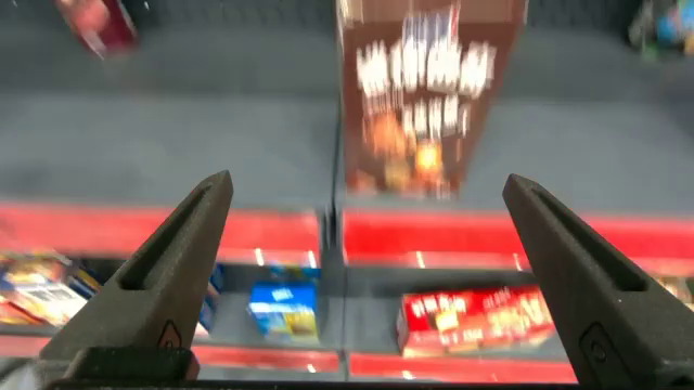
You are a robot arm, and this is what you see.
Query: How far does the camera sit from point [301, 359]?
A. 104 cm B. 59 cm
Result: B
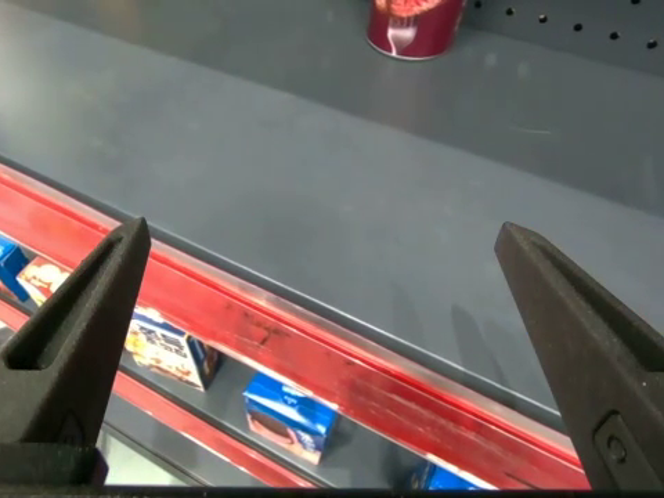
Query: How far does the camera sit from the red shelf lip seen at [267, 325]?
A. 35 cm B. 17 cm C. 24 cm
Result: C
